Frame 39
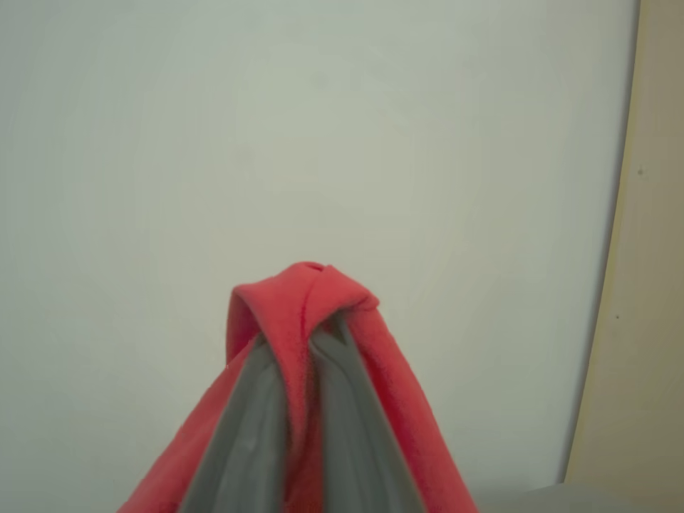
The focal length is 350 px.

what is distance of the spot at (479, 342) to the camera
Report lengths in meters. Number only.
0.693
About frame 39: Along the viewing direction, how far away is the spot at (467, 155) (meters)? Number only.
0.653
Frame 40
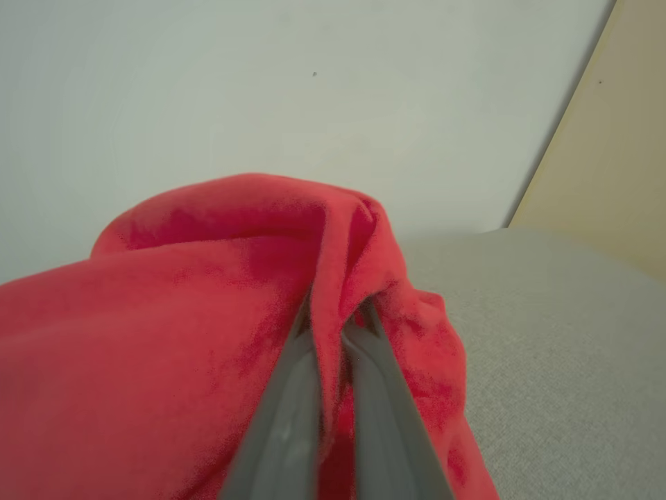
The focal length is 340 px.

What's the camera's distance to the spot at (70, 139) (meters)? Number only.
0.325
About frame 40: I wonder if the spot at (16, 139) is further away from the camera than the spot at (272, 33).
no
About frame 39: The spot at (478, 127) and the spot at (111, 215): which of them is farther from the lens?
spot at (478, 127)
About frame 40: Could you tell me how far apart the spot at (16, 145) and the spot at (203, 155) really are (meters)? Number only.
0.163
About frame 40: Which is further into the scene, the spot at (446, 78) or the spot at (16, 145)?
spot at (446, 78)
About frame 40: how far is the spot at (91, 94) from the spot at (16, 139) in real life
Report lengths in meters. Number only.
0.074
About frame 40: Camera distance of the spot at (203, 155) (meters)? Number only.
0.403
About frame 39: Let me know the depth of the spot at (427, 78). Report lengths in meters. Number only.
0.614
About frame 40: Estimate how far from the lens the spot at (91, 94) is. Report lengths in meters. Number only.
0.318
